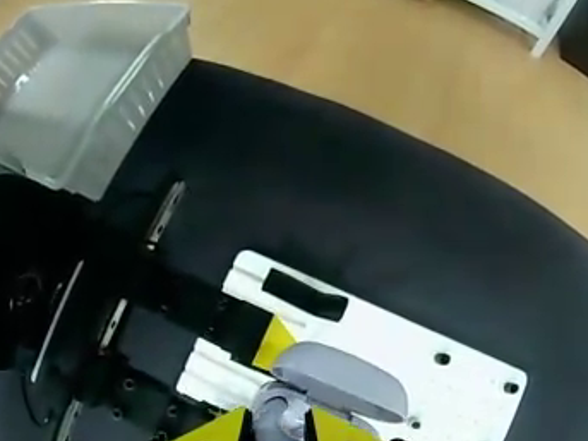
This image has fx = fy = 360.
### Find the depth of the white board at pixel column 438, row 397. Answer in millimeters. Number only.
269

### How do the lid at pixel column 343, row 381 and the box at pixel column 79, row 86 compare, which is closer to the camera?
lid

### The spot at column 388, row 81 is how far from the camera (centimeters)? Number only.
130.7

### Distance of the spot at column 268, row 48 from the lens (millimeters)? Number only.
1379

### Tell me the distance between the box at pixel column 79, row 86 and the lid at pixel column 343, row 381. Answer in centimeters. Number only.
50.1

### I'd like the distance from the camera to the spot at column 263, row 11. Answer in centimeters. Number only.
146.9

